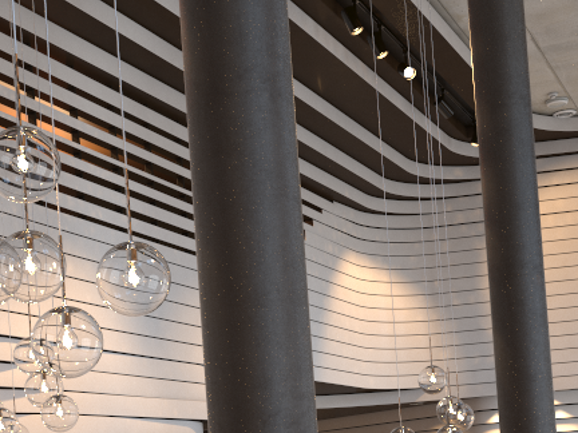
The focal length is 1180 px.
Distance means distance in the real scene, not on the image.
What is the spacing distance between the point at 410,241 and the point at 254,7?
1227cm

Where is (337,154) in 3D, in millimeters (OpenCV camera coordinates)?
(564, -700, 14253)

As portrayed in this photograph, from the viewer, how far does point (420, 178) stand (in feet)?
52.4

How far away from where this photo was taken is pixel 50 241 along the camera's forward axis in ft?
9.02

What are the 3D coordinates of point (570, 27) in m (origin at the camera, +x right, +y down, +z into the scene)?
(2.86, -1.87, 12.79)

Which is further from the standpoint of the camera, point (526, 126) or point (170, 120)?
point (170, 120)

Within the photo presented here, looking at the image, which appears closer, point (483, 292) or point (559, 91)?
point (559, 91)

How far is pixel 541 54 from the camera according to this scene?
1347cm

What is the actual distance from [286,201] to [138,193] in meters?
6.64

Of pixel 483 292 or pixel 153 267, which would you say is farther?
pixel 483 292

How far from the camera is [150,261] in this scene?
2.63 meters

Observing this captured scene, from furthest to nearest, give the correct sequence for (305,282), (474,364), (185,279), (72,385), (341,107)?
(474,364), (341,107), (185,279), (72,385), (305,282)

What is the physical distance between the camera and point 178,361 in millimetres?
10772

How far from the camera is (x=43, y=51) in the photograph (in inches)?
382

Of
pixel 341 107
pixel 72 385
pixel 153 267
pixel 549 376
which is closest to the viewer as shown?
pixel 153 267

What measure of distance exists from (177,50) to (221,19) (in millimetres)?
6787

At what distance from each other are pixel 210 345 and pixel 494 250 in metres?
4.53

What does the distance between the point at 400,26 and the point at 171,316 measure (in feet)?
11.7

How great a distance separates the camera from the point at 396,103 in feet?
44.4

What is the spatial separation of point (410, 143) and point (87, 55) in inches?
233

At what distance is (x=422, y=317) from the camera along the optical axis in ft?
52.7

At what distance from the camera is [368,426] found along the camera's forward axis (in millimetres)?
17788

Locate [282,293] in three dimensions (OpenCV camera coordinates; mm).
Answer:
(-20, 253, 3951)
